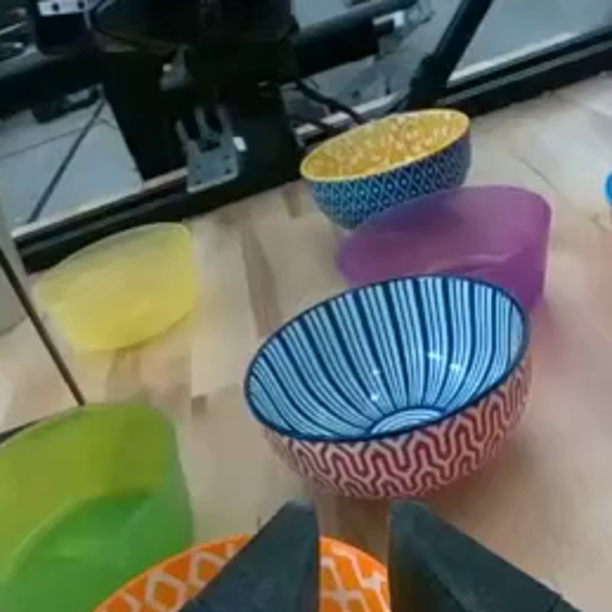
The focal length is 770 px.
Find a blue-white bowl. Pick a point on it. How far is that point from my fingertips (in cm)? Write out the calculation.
Where the fingertips would meet: at (354, 533), depth ≈ 11.0 cm
Blue-white bowl: at (388, 376), depth ≈ 36.7 cm
Forward = object depth - fingertip depth = 36.7 - 11.0 = 25.7 cm
Right of the fingertips ≈ 4.0 cm
Down from the fingertips ≈ -3.0 cm
Straight-line distance = √(forward² + right² + down²) = √(25.7² + 4.0² + (-3.0)²) = 26.2 cm
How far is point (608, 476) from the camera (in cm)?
31.1
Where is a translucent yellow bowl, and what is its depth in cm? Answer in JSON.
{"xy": [116, 294], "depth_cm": 61.8}
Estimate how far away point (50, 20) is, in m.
0.53
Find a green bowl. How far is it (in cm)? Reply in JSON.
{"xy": [64, 513], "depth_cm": 39.1}
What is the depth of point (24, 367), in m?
0.56
